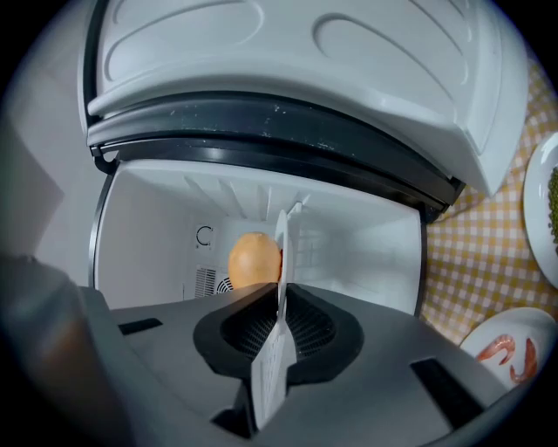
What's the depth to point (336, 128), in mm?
66 millimeters.
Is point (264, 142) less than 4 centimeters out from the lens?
Nope.
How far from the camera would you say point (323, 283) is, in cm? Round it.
31 centimeters.
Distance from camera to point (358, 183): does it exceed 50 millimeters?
Yep.
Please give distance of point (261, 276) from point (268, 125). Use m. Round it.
0.13 meters.
